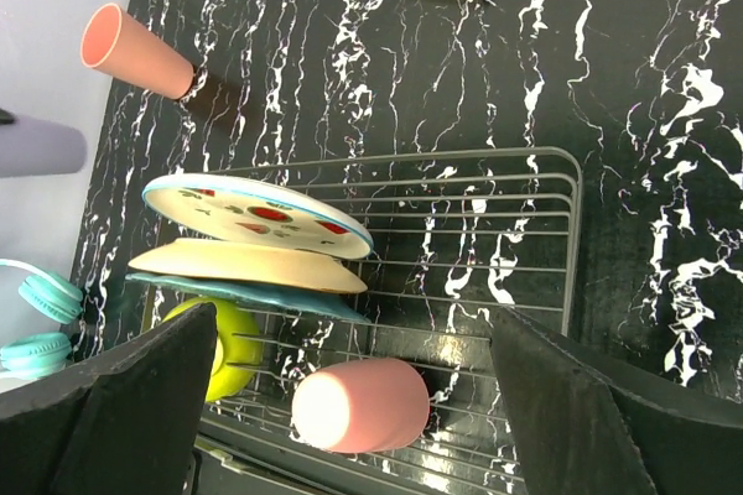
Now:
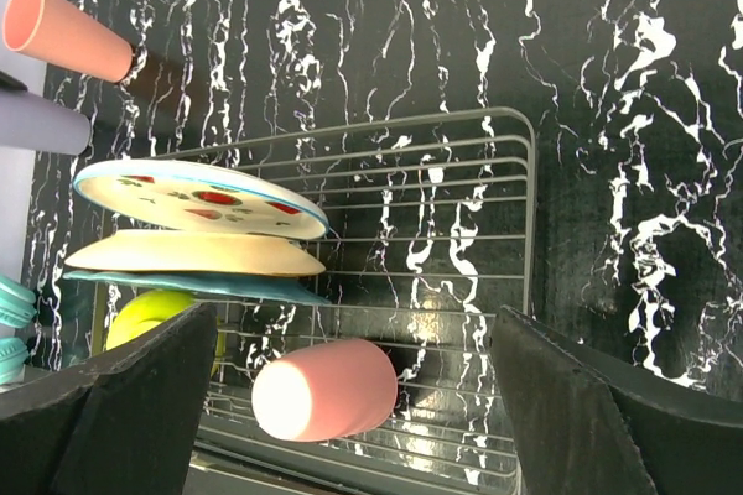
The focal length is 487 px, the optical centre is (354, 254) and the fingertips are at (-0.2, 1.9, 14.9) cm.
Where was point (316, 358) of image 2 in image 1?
[353, 373]
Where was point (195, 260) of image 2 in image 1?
[246, 270]
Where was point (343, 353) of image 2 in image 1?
[378, 370]
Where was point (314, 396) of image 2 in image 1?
[352, 409]
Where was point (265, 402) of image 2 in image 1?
[305, 412]
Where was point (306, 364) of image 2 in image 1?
[345, 378]
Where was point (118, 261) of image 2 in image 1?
[178, 267]
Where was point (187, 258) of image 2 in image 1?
[239, 268]
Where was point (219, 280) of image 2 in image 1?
[270, 291]
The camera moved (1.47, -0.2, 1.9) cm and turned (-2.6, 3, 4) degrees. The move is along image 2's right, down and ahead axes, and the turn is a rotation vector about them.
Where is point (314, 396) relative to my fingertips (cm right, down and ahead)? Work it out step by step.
In image 1: (352, 409)
Lens distortion: small
Corrected for the turn = (352, 409) rotated by (2.6, -3, -4) degrees = (337, 386)
Shift in x = 337 − 314 = 23 px
Pixels from centre = 337 − 354 = -17 px
Depth = (focal length × move right − pixels from centre × move ahead) ÷ shift = (487 × 1.47 − (-17) × 1.9) ÷ 23 = (715.89 − (-32.3)) ÷ 23 = 748.19 ÷ 23 = 32.5 cm
Right of the camera = (x − centre x) × depth ÷ focal length = (314 − 354) × 32.5 ÷ 487 = -2.7 cm
Down from the camera = (y − centre y) × depth ÷ focal length = (396 − 254) × 32.5 ÷ 487 = 9.5 cm
From the fingertips = (right, down, depth) − fingertips = (-2.7, 9.5, 32.5) − (-0.2, 1.9, 14.9) = (-2.5, 7.6, 17.6) cm
If I closed now, would that point be between the fingertips? no
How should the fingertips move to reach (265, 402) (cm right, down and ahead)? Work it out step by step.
In image 1: (305, 412)
Lens distortion: small
Corrected for the turn = (305, 412) rotated by (2.6, -3, -4) degrees = (290, 393)
Shift in x = 290 − 265 = 25 px
Pixels from centre = 290 − 354 = -64 px
Depth = (focal length × move right − pixels from centre × move ahead) ÷ shift = (487 × 1.47 − (-64) × 1.9) ÷ 25 = (715.89 − (-121.6)) ÷ 25 = 837.49 ÷ 25 = 33.5 cm
Right of the camera = (x − centre x) × depth ÷ focal length = (265 − 354) × 33.5 ÷ 487 = -6.1 cm
Down from the camera = (y − centre y) × depth ÷ focal length = (402 − 254) × 33.5 ÷ 487 = 10.2 cm
From the fingertips = (right, down, depth) − fingertips = (-6.1, 10.2, 33.5) − (-0.2, 1.9, 14.9) = (-5.9, 8.3, 18.6) cm
If I closed now, would that point be between the fingertips? no
